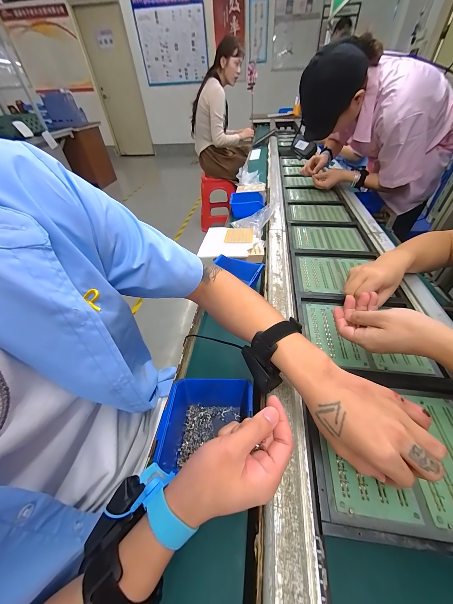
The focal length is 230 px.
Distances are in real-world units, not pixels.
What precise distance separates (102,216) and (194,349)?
0.304m

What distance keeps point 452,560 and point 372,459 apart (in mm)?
242

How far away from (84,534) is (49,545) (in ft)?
0.137

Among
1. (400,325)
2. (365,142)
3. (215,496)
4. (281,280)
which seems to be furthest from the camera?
(365,142)

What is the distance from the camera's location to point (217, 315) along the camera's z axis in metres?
0.358

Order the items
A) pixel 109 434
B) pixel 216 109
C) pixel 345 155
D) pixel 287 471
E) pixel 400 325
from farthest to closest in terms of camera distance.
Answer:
pixel 216 109 → pixel 345 155 → pixel 109 434 → pixel 400 325 → pixel 287 471

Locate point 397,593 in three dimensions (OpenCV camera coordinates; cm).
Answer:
(20.8, 35.3, 24.6)

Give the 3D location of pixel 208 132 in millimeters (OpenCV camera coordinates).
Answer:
(-124, -1247, 1755)

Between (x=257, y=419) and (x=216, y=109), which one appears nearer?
(x=257, y=419)

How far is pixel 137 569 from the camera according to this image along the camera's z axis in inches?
6.71

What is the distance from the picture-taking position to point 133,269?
27.7 cm

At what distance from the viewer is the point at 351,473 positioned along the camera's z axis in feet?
0.801

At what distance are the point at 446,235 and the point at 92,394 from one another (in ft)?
2.419

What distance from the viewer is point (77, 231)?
0.716 ft

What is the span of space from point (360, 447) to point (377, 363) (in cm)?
19.0

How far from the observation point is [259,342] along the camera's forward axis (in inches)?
11.39

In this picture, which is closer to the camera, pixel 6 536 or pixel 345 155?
pixel 6 536

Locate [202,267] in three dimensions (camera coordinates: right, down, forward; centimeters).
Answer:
(-3.4, -4.8, 34.1)

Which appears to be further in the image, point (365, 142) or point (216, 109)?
point (216, 109)

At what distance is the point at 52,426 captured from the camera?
22.2cm

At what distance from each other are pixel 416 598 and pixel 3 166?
0.606 meters

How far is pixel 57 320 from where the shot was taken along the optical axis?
0.632 feet

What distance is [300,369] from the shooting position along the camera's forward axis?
25.3 centimetres
